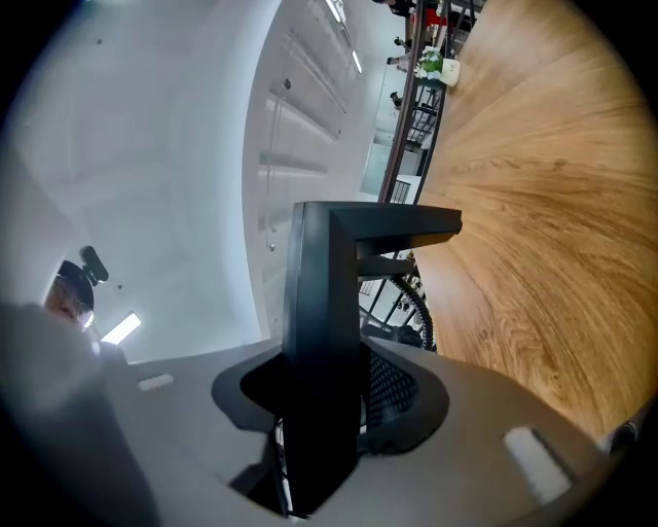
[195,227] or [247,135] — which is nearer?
[247,135]

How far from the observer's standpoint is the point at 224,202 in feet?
4.715

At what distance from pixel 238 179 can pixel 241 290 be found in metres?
1.503

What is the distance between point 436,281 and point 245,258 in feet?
6.059

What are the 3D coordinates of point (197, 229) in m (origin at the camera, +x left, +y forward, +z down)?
(1.826, 1.747, -0.462)

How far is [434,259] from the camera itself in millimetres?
423

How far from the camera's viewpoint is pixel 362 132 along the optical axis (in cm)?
508.6

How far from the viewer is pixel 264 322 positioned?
251.8 cm

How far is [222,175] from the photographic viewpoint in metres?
1.294

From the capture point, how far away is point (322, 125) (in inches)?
165.23

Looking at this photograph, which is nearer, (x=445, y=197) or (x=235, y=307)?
(x=445, y=197)

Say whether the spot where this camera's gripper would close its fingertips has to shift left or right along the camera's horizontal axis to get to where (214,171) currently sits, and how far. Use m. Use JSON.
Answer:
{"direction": "left", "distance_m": 1.241}

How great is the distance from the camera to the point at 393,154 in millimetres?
832

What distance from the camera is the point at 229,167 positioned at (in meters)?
1.225

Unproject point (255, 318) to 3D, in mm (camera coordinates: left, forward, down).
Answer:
(1195, 2282, 907)

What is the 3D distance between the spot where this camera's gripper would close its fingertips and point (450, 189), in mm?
581

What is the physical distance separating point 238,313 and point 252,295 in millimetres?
848

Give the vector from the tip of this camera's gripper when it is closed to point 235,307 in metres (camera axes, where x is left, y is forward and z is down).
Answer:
(1.598, 2.263, 0.717)

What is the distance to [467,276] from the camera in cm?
24.2

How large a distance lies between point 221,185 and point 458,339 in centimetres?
202.3

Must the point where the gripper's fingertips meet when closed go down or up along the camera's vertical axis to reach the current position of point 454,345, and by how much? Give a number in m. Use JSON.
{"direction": "down", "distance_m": 0.090}

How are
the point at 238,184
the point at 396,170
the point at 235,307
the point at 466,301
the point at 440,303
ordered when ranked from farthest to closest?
1. the point at 235,307
2. the point at 238,184
3. the point at 396,170
4. the point at 440,303
5. the point at 466,301

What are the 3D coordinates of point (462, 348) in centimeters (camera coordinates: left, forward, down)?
(-21.3, 18.5, 13.8)

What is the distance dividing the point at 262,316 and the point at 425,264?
2554 mm

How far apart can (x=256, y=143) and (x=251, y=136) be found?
95 millimetres

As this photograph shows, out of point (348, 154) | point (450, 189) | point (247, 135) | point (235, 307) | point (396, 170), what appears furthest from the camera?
point (348, 154)

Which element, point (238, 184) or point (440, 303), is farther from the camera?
point (238, 184)
